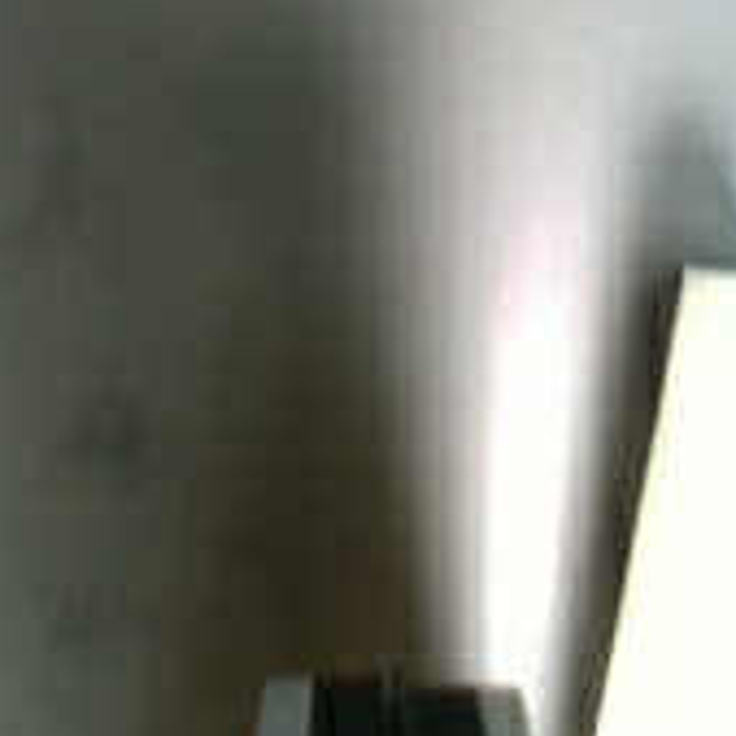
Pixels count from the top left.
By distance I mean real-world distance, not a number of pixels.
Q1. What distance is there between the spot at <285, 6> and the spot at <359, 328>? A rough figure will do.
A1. About 4 cm

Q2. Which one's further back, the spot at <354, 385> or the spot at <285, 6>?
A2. The spot at <354, 385>

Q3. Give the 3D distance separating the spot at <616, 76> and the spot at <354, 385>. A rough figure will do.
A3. About 6 cm

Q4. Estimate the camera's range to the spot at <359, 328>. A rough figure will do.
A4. About 15 cm

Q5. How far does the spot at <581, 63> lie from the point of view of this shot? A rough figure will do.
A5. About 14 cm

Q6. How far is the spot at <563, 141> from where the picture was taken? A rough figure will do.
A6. About 14 cm

